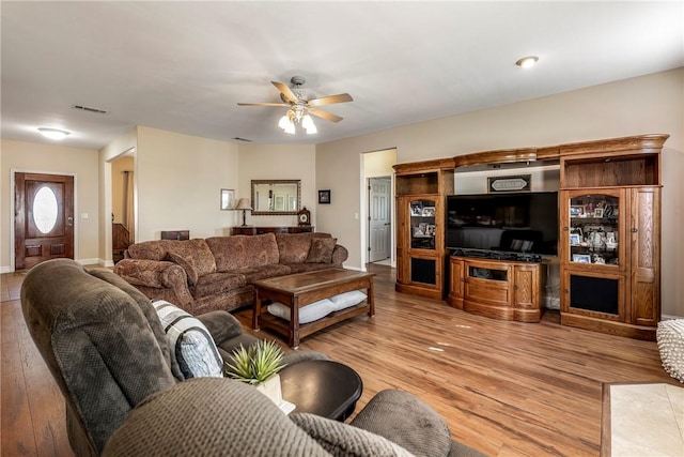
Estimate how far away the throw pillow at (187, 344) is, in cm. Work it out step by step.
Edge pixels: (164, 300), (190, 378)
Actual size ≈ 30.8 cm
Size in the image = √((190 - 164)² + (378 - 300)²) = 82 px
Focal length ≈ 320 px
Depth = focal length × actual size / size in the image = 320 × 30.8 / 82 = 120.2 cm
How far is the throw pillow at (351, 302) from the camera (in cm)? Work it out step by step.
Edge pixels: (334, 304), (366, 294)
Actual size ≈ 37.7 cm
Size in the image = √((366 - 334)² + (304 - 294)²) = 34 px
Depth = focal length × actual size / size in the image = 320 × 37.7 / 34 = 354.8 cm
